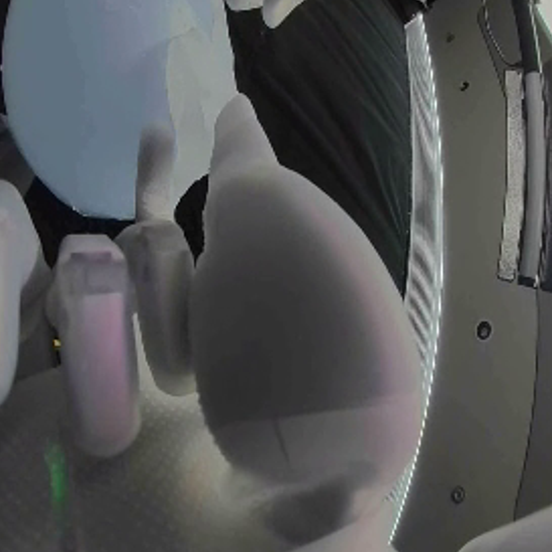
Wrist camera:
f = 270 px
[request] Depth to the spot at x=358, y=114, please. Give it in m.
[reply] It's about 1.36 metres away.
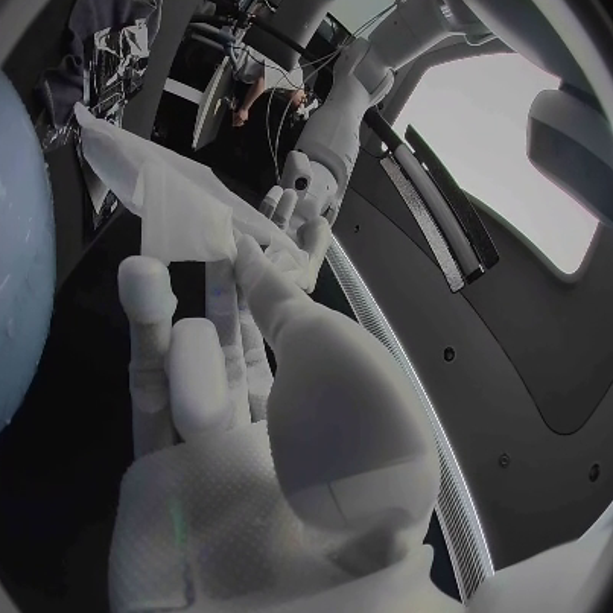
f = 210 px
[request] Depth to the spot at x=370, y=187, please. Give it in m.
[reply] It's about 2.15 metres away.
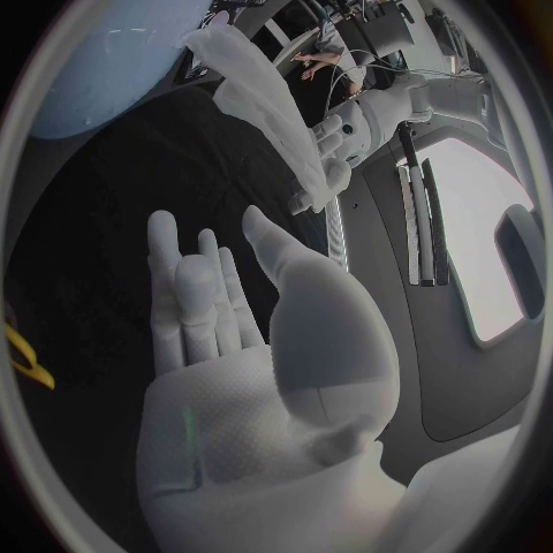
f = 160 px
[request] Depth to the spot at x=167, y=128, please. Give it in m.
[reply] It's about 0.52 metres away.
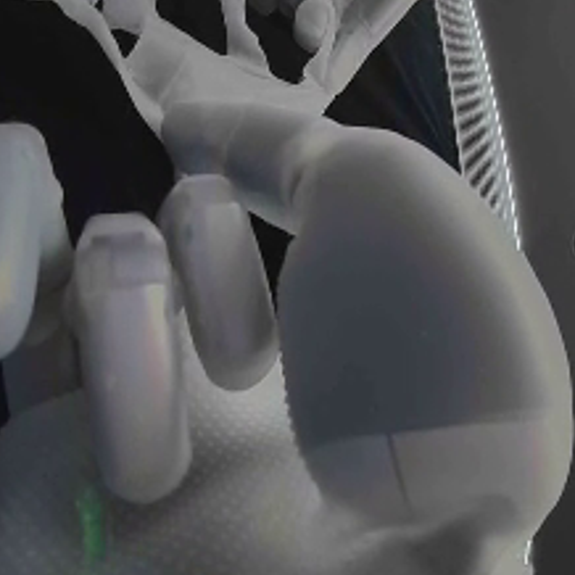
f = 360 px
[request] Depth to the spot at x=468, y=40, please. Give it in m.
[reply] It's about 1.45 metres away.
